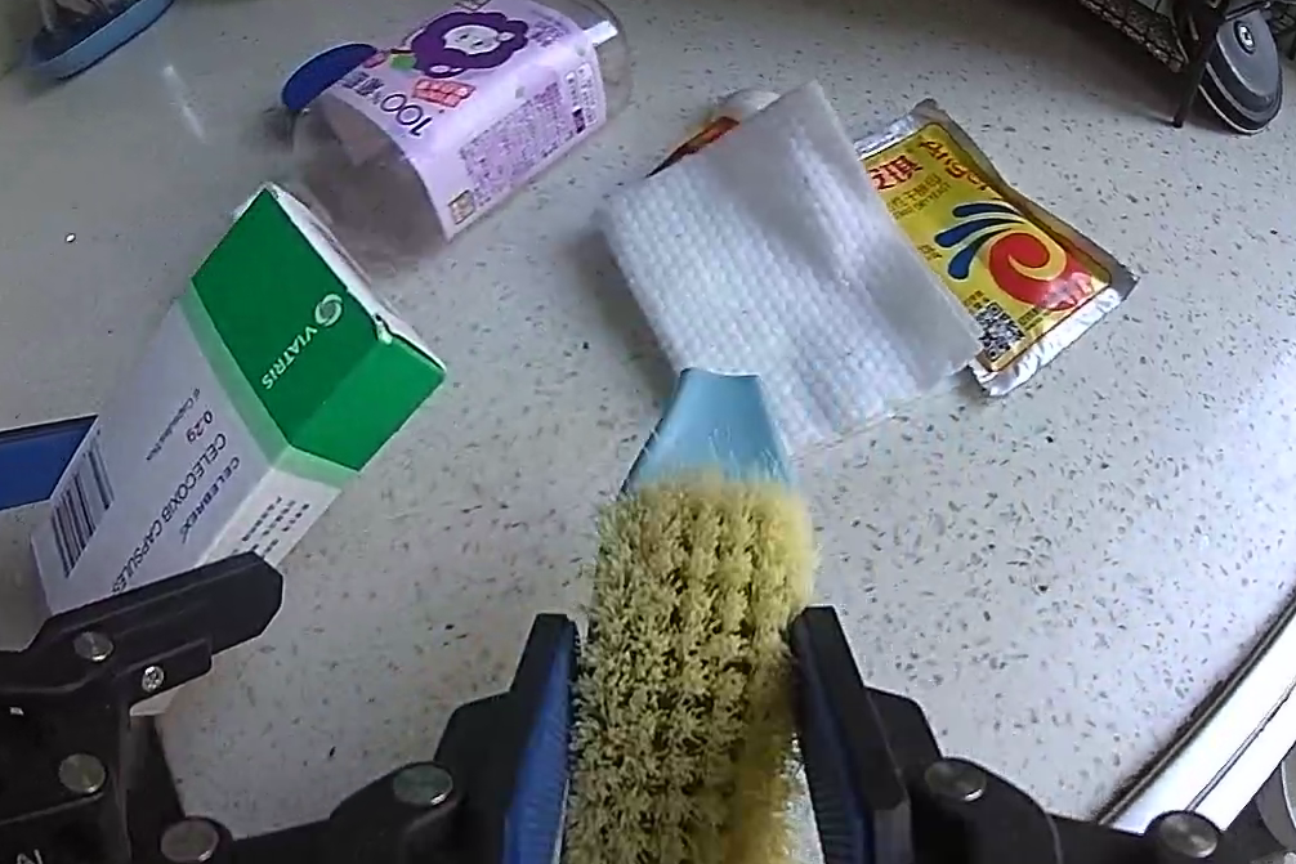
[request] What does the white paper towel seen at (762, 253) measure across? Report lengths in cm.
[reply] 7.1 centimetres
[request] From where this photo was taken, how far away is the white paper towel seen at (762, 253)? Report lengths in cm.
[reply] 20.8 centimetres
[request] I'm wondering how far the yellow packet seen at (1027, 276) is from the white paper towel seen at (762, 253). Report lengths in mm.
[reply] 79 millimetres
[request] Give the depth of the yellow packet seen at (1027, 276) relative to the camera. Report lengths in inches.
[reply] 8.4 inches
